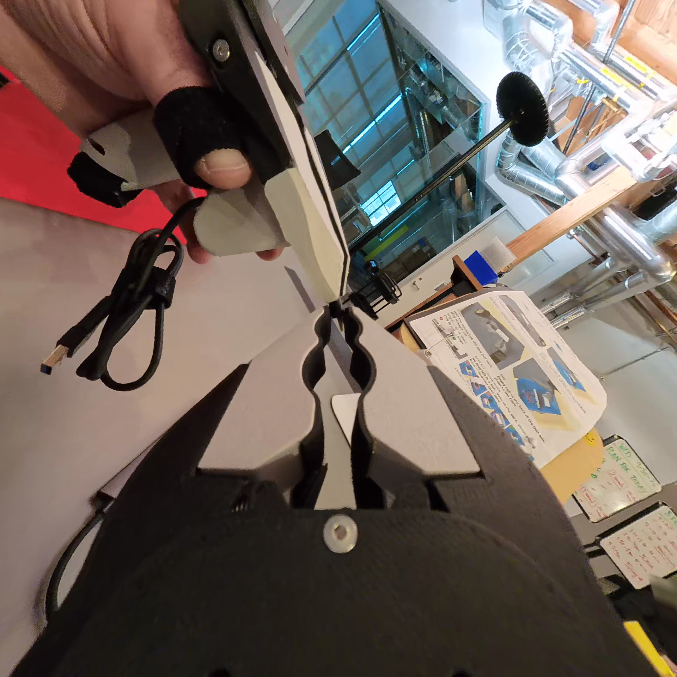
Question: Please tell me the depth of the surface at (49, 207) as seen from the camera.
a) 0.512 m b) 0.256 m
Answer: b) 0.256 m

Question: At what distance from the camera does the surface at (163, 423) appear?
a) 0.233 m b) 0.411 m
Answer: a) 0.233 m

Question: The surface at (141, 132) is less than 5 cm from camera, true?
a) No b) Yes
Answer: a) No

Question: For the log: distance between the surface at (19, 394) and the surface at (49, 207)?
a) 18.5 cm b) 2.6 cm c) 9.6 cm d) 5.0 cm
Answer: a) 18.5 cm

